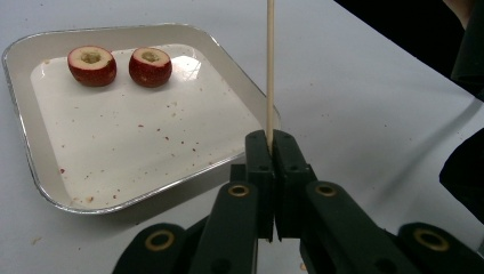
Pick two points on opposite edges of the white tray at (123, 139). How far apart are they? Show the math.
Real size ≈ 15.0 cm
Opposite edges: (24, 136), (248, 78)
Size in pixels = √((248 − 24)² + (136 − 78)²) = 231 px
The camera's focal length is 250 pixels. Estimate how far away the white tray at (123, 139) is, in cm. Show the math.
Distance = focal length × real size ÷ size in pixels = 250 × 15.0 ÷ 231 = 16.2 cm
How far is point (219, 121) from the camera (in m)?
0.189
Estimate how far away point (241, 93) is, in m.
0.210
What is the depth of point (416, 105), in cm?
28.9
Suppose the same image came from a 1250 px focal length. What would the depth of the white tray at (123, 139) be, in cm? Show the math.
Distance = focal length × real size ÷ size in pixels = 1250 × 15.0 ÷ 231 = 81.2 cm
